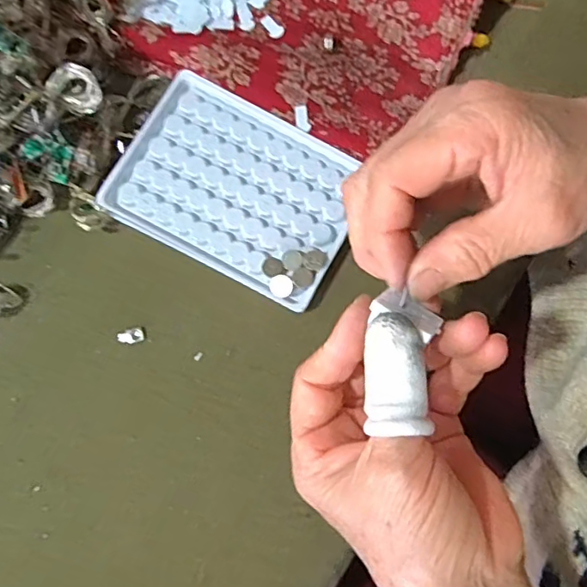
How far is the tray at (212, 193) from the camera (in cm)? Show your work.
Opposite edges: (135, 135), (342, 245)
True size ~ 13.4 cm
Size in pixels = sqrt((342 - 135)**2 + (245 - 135)**2) = 234 px
Focal length ~ 540 px
Distance = focal length * true size / size in pixels = 540 * 13.4 / 234 = 30.9 cm
